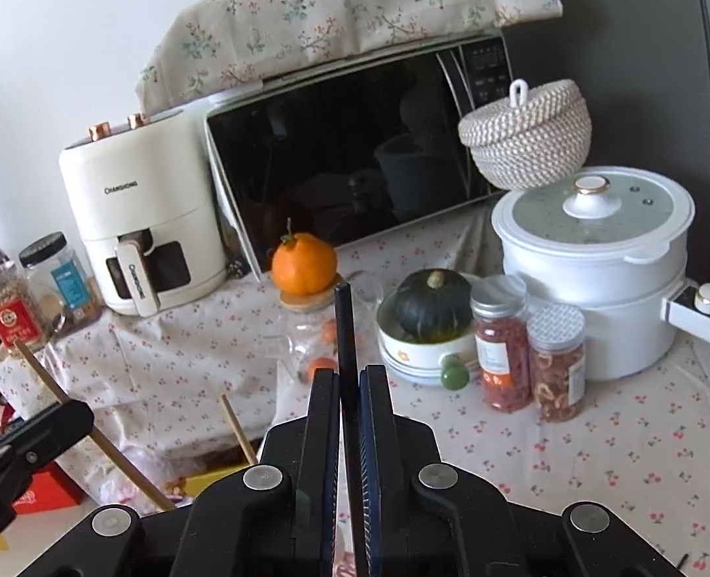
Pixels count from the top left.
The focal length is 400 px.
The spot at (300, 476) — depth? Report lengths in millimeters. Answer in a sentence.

Along the camera's viewing axis, the spot at (300, 476) is 81 millimeters out.

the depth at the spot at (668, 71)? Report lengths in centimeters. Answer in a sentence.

In this image, the depth of the spot at (668, 71) is roughly 54.1 centimeters.

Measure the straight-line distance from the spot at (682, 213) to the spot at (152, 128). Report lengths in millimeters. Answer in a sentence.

The direct distance between the spot at (682, 213) and the spot at (152, 128) works out to 699 millimeters.

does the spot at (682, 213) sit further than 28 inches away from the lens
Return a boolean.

False

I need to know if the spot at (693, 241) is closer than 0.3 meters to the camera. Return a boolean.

False

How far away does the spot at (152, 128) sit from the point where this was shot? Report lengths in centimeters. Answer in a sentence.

Looking through the camera, the spot at (152, 128) is about 64.2 centimeters away.

